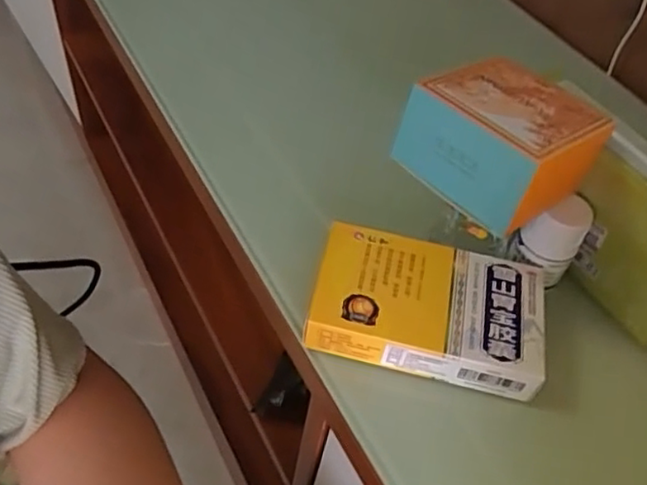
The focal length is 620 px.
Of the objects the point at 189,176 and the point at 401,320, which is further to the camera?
the point at 189,176

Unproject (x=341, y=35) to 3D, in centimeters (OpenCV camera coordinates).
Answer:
(3.7, -42.0, 128.3)

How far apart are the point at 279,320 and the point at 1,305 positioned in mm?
176

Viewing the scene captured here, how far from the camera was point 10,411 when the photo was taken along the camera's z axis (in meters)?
0.306

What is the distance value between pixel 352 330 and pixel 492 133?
13.0 cm

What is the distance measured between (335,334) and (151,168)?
47.8cm

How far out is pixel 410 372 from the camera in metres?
0.367

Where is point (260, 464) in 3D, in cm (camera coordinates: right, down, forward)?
(-7.6, 26.8, 74.3)

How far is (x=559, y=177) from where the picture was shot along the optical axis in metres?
0.344

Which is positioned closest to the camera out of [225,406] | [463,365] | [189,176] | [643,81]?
[463,365]

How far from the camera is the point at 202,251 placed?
68.7 centimetres

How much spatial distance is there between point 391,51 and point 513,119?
900 mm

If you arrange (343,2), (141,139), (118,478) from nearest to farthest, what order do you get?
(118,478) → (141,139) → (343,2)

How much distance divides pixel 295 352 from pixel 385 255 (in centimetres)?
8.3

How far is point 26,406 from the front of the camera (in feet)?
1.003

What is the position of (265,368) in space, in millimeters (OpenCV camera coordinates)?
(-61, 132, 649)

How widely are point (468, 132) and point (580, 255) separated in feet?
0.440

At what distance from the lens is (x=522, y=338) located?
0.358 meters

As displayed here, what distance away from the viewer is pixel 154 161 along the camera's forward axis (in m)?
0.762

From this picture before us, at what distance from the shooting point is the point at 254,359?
0.657m

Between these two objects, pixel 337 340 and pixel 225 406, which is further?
pixel 225 406

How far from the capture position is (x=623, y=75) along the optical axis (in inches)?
23.35

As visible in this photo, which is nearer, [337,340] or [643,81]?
[337,340]
